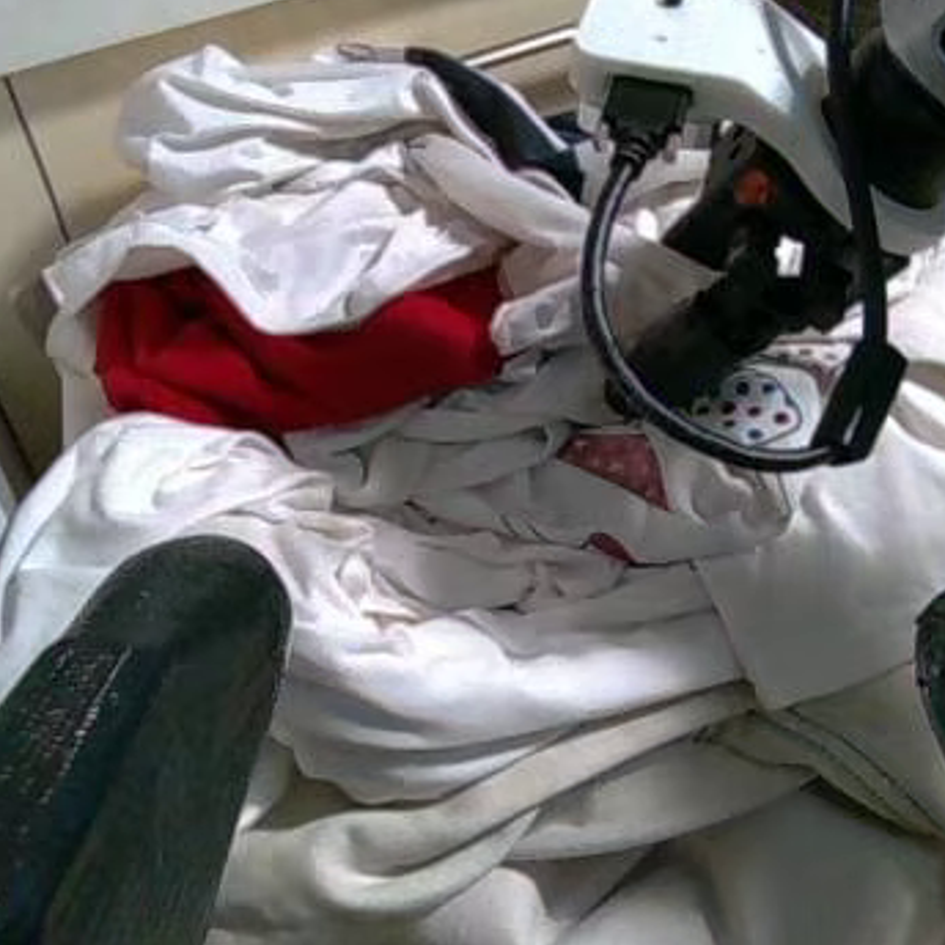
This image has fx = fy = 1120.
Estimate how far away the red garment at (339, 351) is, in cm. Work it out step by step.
Real span ≈ 14.4 cm
Endpoints: (97, 351), (495, 351)
Span in pixels = 495 − 97 = 398 px
Distance from the camera = focal length × real span / span in pixels = 1120 × 14.4 / 398 = 40.5 cm
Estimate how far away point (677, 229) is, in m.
0.367
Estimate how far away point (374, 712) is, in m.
0.288
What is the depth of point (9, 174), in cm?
48.9
